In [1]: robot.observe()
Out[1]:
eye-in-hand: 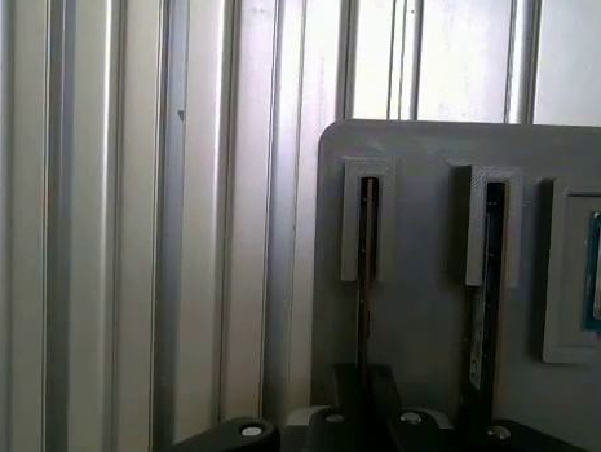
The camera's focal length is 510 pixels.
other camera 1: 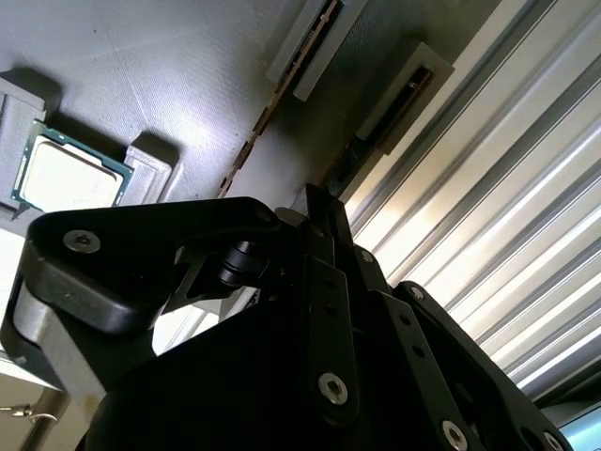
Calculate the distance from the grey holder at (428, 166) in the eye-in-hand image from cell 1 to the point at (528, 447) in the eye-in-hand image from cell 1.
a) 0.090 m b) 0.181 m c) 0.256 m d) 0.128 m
a) 0.090 m
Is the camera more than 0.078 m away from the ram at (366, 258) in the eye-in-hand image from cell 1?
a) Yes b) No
a) Yes
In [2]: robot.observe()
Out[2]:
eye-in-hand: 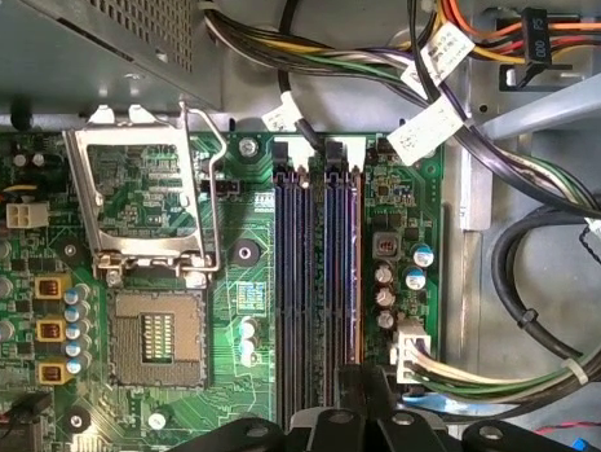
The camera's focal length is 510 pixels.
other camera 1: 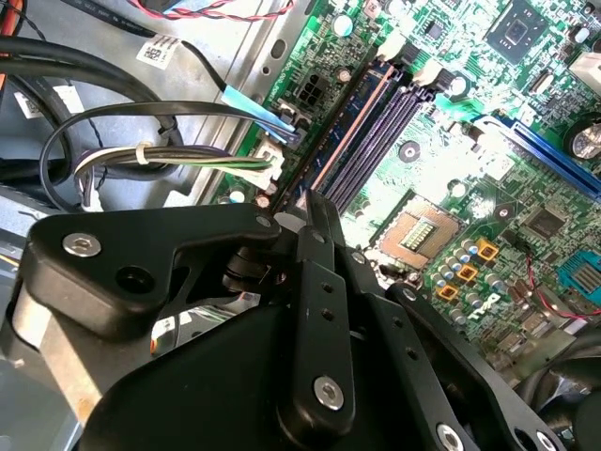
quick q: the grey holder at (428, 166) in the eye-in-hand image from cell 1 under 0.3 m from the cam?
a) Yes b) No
a) Yes
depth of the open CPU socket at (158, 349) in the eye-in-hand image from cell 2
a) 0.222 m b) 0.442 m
a) 0.222 m
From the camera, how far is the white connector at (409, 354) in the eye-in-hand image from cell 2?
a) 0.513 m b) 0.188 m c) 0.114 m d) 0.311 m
b) 0.188 m
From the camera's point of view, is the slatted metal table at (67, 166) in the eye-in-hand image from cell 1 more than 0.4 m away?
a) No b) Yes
a) No
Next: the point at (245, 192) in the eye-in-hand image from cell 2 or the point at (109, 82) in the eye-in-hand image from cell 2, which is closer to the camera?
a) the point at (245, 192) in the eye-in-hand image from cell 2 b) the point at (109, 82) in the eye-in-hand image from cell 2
b) the point at (109, 82) in the eye-in-hand image from cell 2
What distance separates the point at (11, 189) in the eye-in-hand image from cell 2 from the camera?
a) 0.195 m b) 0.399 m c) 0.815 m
a) 0.195 m
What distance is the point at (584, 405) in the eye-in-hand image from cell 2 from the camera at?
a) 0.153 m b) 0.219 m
b) 0.219 m
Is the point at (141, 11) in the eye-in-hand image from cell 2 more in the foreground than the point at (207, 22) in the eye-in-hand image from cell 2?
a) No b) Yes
b) Yes
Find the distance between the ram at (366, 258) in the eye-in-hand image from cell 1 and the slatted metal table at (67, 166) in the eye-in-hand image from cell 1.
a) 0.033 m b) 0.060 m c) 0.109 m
c) 0.109 m
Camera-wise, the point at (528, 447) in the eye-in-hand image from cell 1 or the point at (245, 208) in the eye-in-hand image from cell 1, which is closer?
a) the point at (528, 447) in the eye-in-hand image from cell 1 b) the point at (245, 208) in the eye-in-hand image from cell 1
a) the point at (528, 447) in the eye-in-hand image from cell 1
